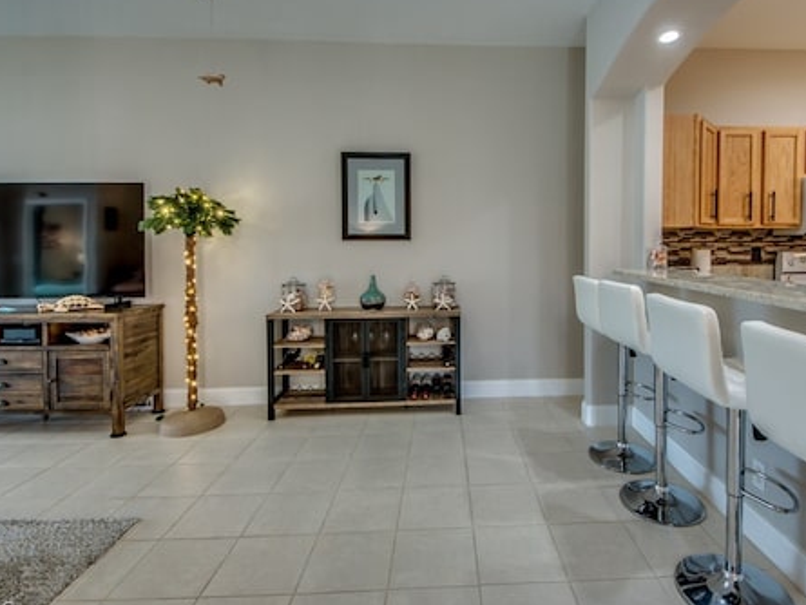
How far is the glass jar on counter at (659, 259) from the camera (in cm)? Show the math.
Opposite edges: (658, 241), (659, 275)
Physical size ≈ 21.4 cm
Apparent size = √((659 - 658)² + (275 - 241)²) = 34 px
Focal length ≈ 450 px
Depth = focal length · physical size / apparent size = 450 · 21.4 / 34 = 283.2 cm
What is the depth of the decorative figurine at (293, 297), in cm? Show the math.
Opposite edges: (293, 277), (293, 312)
Physical size ≈ 25.7 cm
Apparent size = 312 - 277 = 35 px
Depth = focal length · physical size / apparent size = 450 · 25.7 / 35 = 330.4 cm
